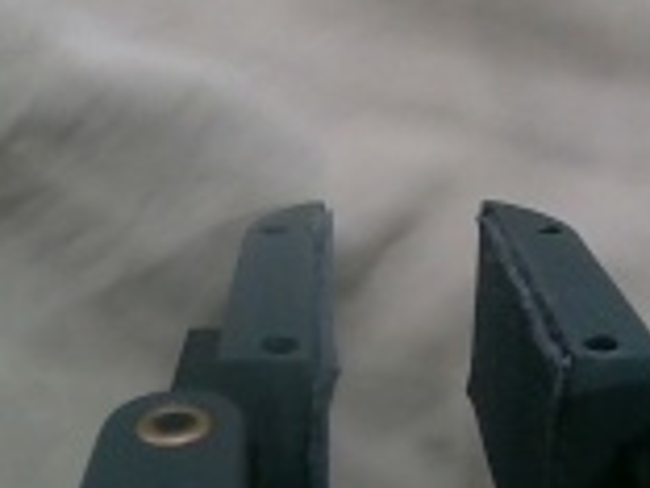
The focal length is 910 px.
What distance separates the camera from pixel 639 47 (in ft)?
0.516

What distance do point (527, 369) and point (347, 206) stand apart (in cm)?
4.4

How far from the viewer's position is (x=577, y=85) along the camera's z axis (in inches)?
5.97

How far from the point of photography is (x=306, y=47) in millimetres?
138

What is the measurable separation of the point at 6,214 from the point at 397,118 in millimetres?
59

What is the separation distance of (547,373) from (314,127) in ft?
0.202

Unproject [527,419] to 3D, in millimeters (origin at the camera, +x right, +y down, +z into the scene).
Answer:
(18, 16, 81)

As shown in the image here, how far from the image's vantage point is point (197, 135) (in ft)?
0.361

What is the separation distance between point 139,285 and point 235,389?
3.1 centimetres

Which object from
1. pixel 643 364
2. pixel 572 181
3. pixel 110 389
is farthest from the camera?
pixel 572 181

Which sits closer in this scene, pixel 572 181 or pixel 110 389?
pixel 110 389

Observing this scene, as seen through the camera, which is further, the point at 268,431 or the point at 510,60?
the point at 510,60

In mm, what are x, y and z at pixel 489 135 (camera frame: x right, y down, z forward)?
(25, -17, 140)

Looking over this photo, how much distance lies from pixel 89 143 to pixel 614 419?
66mm

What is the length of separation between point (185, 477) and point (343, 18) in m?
0.098

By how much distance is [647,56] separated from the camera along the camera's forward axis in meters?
0.157

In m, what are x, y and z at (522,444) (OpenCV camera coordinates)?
(0.018, 0.018, 0.082)

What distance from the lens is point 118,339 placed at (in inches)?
3.90

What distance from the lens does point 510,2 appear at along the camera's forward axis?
156mm

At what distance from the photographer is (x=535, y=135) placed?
143mm

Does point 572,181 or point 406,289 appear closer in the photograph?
point 406,289

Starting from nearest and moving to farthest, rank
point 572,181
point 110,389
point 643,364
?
point 643,364
point 110,389
point 572,181

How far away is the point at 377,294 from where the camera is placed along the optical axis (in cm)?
11.4
